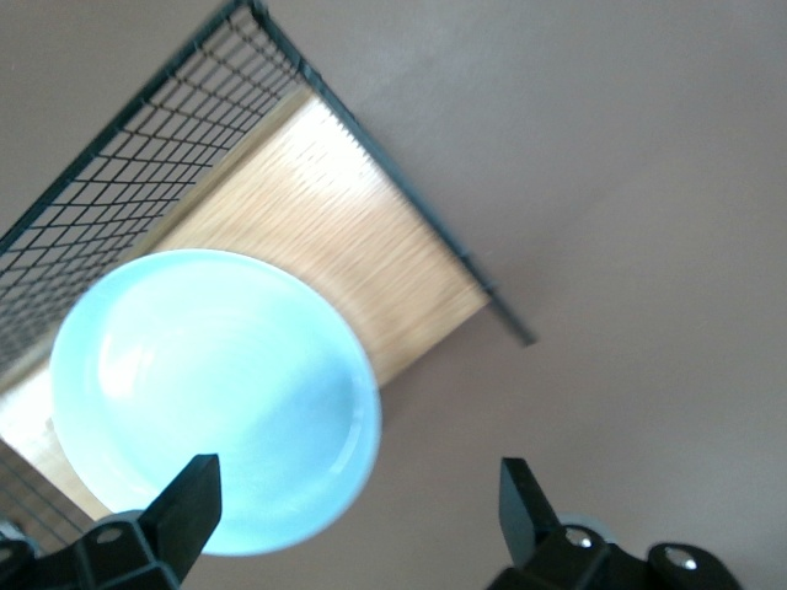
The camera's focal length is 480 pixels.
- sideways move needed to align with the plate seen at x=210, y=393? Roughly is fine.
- It comes to 9 centimetres left.
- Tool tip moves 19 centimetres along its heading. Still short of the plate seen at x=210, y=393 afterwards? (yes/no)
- No.
